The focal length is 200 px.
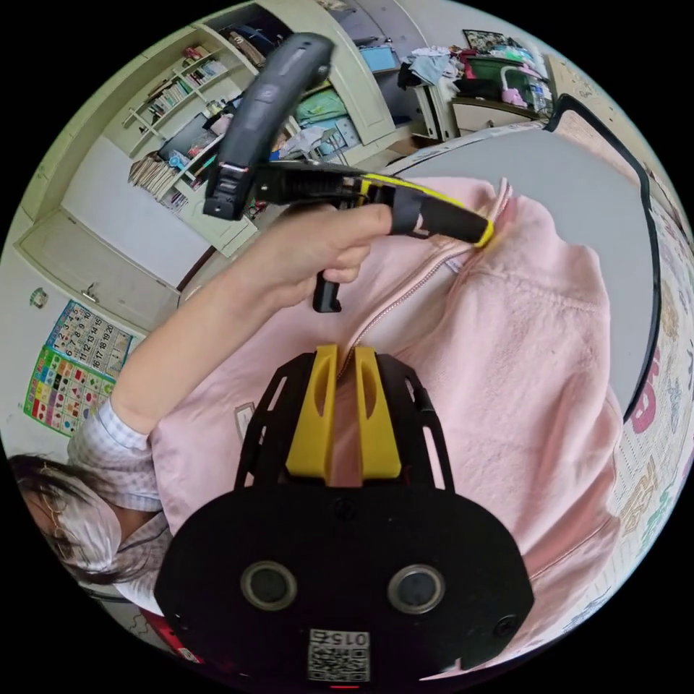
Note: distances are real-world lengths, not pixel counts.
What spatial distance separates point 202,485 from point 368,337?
0.283 meters

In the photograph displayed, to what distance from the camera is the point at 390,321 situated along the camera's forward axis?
0.543ft

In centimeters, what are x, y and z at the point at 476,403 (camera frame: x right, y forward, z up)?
(8.7, 12.0, -3.5)

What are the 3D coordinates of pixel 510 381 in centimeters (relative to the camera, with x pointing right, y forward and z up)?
(11.1, 11.2, -2.0)

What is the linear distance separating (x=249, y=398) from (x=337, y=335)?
12.1 cm

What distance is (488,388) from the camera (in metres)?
0.118

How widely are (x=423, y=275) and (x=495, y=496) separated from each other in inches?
7.02

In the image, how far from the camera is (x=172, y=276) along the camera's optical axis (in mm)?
1883

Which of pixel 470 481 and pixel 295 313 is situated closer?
pixel 470 481

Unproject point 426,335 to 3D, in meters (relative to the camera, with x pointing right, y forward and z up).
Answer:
(0.060, 0.150, 0.013)

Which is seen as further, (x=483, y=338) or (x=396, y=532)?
(x=483, y=338)

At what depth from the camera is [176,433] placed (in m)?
0.244

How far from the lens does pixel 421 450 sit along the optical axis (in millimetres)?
64

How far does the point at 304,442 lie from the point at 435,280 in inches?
6.31

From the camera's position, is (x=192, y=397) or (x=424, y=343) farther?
(x=192, y=397)

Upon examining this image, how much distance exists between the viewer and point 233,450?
19.1 cm

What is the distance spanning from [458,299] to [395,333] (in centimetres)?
5.6

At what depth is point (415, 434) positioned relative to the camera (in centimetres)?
6.9

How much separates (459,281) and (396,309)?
5.8 centimetres

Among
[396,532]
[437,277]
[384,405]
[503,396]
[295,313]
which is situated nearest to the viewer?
[396,532]

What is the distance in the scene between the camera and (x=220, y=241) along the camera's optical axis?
4.858ft

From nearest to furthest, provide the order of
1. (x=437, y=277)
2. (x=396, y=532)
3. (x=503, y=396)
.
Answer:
(x=396, y=532) → (x=503, y=396) → (x=437, y=277)

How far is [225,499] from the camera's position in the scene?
0.043 meters
